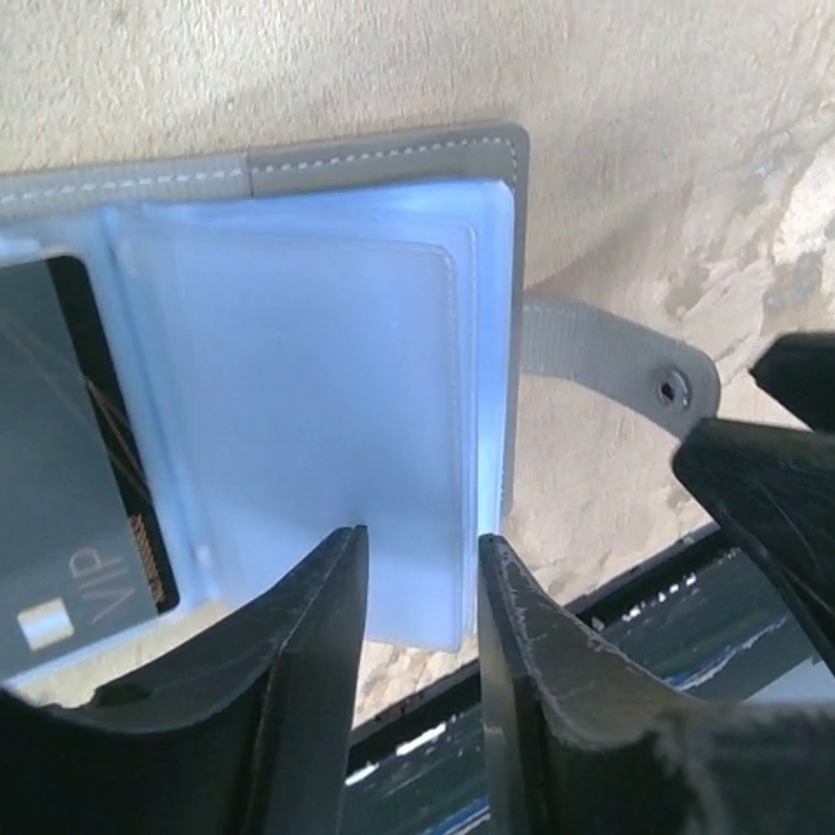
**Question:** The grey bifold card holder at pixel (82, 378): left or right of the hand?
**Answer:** Left.

